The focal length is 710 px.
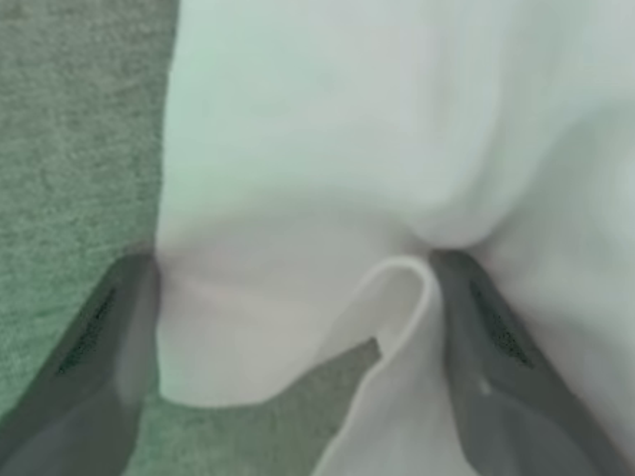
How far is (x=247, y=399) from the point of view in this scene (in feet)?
0.345

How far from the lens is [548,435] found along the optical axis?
0.074 m

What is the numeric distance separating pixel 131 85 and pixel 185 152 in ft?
0.037

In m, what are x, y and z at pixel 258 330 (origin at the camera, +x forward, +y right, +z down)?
(0.101, -0.008, 0.013)

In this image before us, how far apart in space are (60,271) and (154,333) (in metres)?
0.015

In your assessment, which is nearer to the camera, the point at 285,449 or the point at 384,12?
the point at 384,12

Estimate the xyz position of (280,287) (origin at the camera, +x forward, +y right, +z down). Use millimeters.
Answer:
(99, -5, 7)

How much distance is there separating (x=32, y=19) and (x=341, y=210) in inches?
1.85

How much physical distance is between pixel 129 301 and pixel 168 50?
32 mm

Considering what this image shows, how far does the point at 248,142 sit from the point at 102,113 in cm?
1.9

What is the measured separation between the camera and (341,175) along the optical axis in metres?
0.094

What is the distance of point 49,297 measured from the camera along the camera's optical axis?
0.317 ft

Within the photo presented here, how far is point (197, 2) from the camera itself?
0.087m

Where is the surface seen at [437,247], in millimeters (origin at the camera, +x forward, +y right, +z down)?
(100, 17, 1)

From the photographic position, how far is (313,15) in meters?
0.087

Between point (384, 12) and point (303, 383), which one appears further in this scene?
point (303, 383)

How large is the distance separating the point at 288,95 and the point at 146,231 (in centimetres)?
2.7

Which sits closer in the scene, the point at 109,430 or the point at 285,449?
the point at 109,430

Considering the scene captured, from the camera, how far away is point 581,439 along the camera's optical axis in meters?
0.073

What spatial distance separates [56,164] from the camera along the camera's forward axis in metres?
0.091

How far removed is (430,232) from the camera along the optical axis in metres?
0.099
